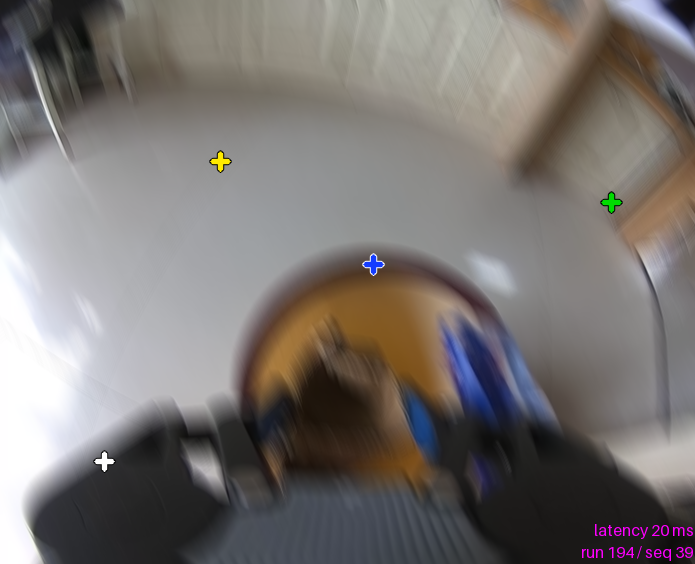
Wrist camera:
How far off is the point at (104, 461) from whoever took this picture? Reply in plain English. From where the picture was taken, the point at (104, 461) is about 5.7 centimeters away.
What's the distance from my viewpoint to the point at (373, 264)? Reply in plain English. The z-distance from the camera to the point at (373, 264) is 29.5 centimeters.
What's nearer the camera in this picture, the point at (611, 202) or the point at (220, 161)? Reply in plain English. Of the point at (611, 202) and the point at (220, 161), the camera is closer to the point at (220, 161).
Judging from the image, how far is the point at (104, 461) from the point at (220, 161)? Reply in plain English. The distance from the point at (104, 461) to the point at (220, 161) is 75.4 centimeters.
